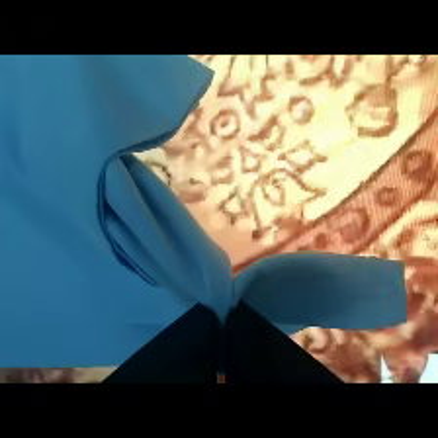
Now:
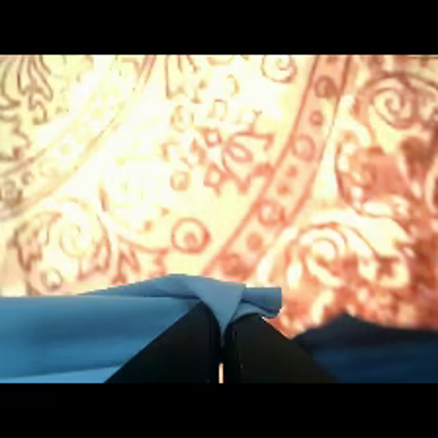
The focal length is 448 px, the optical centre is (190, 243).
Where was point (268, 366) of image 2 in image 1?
on the gripper
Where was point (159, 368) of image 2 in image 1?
on the gripper
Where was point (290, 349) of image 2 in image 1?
on the gripper
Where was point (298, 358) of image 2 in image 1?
on the gripper
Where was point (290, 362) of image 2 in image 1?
on the gripper
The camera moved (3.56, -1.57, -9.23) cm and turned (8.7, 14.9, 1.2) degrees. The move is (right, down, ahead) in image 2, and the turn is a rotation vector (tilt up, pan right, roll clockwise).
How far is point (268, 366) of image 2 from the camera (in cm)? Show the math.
Match in image 1: it moves with the camera, so can't triangulate
Estimated depth: about 10.7 cm
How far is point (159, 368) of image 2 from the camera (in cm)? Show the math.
Match in image 1: it moves with the camera, so can't triangulate
Estimated depth: about 10.6 cm
